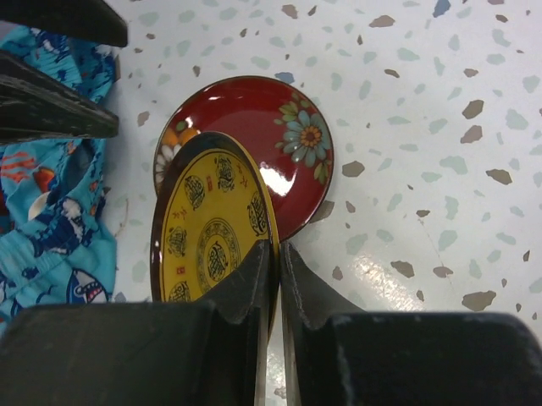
> Which one is more distant from the lens: point x=365, y=260 or point x=101, y=209?
It's point x=101, y=209.
> Please verify whether the lens is less than 17 mm from point x=141, y=343. Answer yes or no.
No
> What distance is point x=482, y=367 from the camera at, in mm?
Looks like 30 mm.
> Which is closer to the camera if you compare point x=358, y=95 and point x=270, y=272?
Point x=270, y=272 is closer to the camera.
